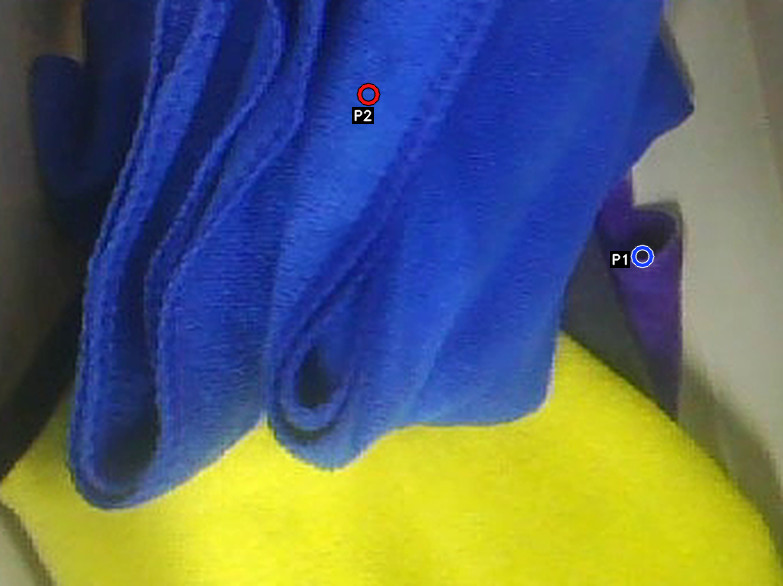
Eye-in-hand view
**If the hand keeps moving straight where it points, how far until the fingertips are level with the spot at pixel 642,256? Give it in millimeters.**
211 millimetres

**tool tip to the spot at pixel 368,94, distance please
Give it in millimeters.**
142 millimetres

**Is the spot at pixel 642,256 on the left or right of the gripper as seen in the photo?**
right

